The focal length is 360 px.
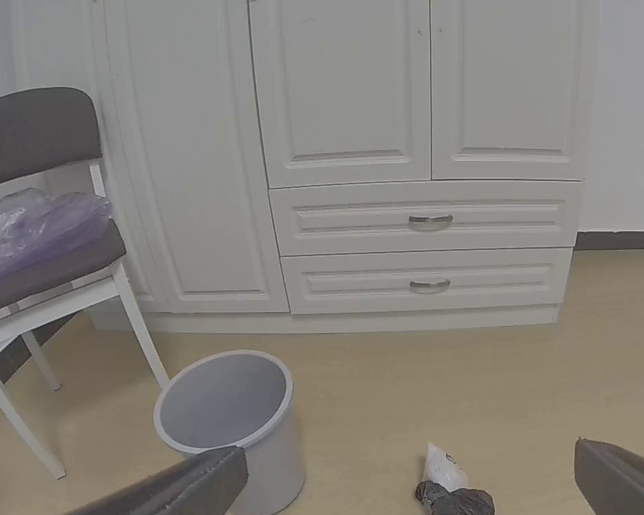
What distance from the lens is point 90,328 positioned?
4.174ft

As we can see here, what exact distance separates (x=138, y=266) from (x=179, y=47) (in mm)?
632

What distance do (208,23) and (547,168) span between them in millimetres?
872

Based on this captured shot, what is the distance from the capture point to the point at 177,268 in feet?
3.46

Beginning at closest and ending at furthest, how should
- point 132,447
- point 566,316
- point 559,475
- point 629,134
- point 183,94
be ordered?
point 559,475 → point 132,447 → point 183,94 → point 566,316 → point 629,134

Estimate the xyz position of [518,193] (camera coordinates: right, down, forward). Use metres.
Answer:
(0.473, -0.162, 0.780)

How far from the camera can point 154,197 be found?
3.178ft

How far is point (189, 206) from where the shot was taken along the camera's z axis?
96.1 cm

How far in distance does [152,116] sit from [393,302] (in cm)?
80.5

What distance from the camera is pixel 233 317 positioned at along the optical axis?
1105 millimetres

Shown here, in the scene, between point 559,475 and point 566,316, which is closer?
point 559,475

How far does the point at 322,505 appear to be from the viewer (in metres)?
0.58

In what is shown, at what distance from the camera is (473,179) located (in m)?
0.79

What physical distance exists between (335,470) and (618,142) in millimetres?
1565

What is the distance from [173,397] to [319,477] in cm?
31.2

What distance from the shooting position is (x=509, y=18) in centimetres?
62.5

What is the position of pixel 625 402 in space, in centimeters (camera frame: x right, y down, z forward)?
(69.5, 34.3, 60.5)

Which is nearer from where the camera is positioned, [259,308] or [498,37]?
[498,37]

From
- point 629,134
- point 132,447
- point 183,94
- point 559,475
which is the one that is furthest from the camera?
point 629,134

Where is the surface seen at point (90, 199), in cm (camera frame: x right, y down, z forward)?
(-47.8, -11.8, 69.2)

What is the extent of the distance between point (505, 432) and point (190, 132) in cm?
101.1

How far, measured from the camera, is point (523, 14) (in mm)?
613

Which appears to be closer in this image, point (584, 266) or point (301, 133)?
point (301, 133)
